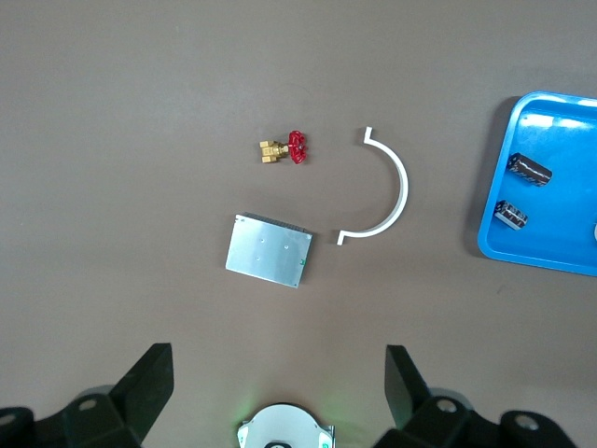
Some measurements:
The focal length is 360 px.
Please check if the grey metal box's width goes beyond 30 cm.
[a] No
[b] Yes
=> a
